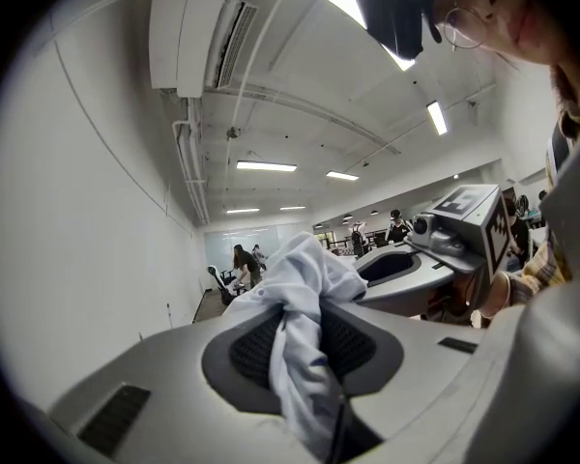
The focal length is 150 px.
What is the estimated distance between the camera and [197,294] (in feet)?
10.889

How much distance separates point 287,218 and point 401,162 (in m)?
4.327

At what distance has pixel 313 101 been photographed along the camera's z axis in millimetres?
1804

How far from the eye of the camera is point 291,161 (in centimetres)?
384.6

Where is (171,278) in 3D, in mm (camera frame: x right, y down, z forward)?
(-1796, 711, 1819)

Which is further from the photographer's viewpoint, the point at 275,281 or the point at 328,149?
the point at 328,149

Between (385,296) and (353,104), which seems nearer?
(385,296)

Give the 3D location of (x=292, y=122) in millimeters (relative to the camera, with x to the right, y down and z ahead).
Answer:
(24, -2119, 2392)

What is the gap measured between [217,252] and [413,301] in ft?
18.098

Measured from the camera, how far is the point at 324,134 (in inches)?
111.85

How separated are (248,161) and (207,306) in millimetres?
3491

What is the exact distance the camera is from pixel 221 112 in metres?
1.873

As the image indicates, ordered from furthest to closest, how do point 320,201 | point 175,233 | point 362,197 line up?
1. point 320,201
2. point 362,197
3. point 175,233

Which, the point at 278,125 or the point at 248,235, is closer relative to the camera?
the point at 278,125

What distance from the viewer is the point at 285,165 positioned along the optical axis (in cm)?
270.8

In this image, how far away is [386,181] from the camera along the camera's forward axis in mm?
3956

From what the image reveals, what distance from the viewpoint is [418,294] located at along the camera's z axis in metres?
0.081

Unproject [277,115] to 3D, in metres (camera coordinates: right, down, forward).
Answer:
(-0.242, -2.095, 2.182)

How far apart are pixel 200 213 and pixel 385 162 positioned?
5.927 m

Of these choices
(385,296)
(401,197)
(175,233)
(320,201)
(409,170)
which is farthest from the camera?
(320,201)

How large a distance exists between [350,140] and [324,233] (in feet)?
10.998

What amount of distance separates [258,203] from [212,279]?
3273 millimetres

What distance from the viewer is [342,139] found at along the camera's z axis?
9.960 feet
